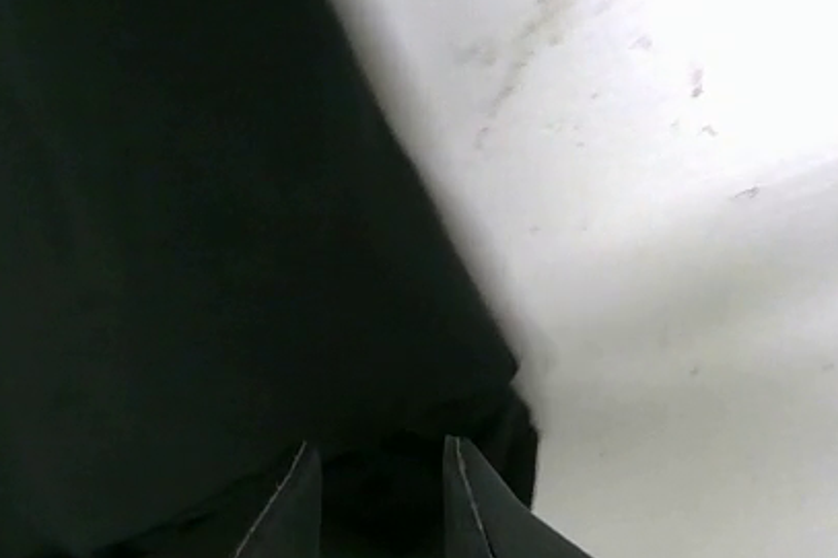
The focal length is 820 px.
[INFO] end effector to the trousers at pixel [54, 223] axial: 9.3 centimeters
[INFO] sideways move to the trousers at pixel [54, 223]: left by 9.4 centimeters
